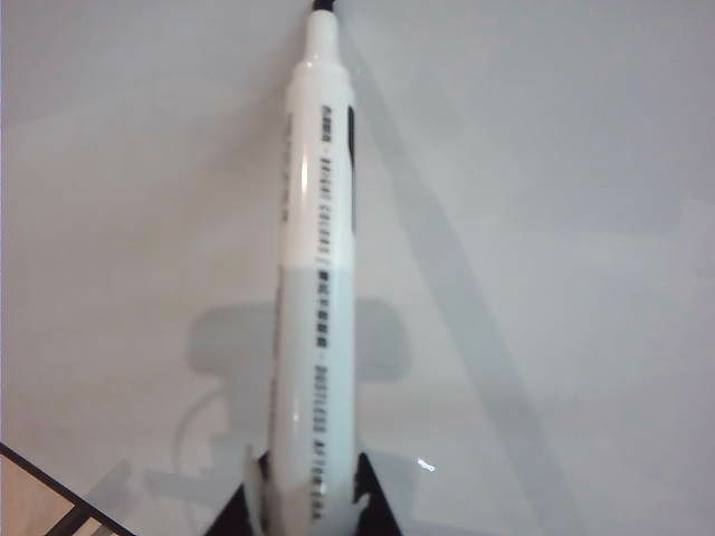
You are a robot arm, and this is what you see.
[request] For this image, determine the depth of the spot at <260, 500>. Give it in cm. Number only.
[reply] 8.4
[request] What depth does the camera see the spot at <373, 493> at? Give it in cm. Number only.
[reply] 8.7
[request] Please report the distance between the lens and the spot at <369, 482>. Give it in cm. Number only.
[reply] 8.9
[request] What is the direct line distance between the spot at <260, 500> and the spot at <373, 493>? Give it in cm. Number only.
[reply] 1.9
